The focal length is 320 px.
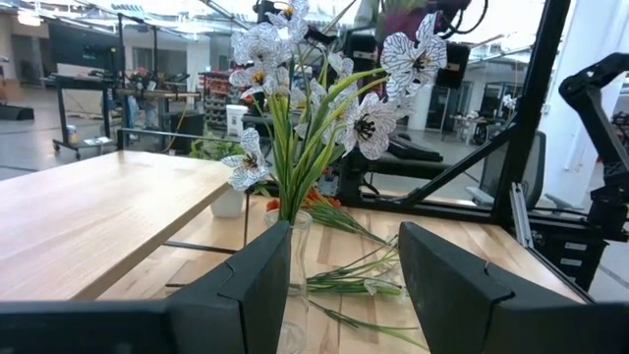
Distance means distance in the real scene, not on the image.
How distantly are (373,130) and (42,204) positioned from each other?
28.9 centimetres

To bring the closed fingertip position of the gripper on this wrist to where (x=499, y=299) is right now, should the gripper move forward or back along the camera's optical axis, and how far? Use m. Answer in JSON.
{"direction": "back", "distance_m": 0.051}

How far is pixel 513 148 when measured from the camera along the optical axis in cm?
69.2

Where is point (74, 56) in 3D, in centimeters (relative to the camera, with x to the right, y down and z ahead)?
(-229.3, -116.8, 296.9)

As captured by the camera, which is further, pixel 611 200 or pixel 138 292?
pixel 611 200

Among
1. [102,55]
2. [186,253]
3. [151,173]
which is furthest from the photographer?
[102,55]

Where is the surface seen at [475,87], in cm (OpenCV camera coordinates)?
(182.7, -108.0, 366.0)

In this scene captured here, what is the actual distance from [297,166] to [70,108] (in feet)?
13.52

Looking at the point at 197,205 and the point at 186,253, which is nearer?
the point at 197,205

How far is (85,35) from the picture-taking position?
2985mm

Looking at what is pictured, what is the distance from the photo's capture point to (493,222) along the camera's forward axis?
740 millimetres

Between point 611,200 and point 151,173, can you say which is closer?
point 151,173

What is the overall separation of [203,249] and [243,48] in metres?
0.37

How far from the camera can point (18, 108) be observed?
3579mm

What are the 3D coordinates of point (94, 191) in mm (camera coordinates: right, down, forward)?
(-221, 11, 313)

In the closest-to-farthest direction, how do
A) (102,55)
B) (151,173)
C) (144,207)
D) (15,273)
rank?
(15,273), (144,207), (151,173), (102,55)

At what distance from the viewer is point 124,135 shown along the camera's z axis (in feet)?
1.67

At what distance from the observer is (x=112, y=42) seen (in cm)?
310.4

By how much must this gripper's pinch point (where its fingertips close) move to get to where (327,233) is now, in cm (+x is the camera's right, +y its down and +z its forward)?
(1.0, 8.4, 51.1)

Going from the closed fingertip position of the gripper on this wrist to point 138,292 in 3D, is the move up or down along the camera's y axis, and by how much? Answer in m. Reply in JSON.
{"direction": "down", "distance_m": 0.122}

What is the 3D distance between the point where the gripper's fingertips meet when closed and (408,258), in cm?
2.2

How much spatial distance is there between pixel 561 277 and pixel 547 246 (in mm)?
216

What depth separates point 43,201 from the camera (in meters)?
0.28

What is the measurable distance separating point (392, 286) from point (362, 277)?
0.04 metres

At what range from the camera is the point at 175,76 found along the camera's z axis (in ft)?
12.20

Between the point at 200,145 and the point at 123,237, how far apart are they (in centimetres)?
41.2

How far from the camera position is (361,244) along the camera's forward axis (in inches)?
23.36
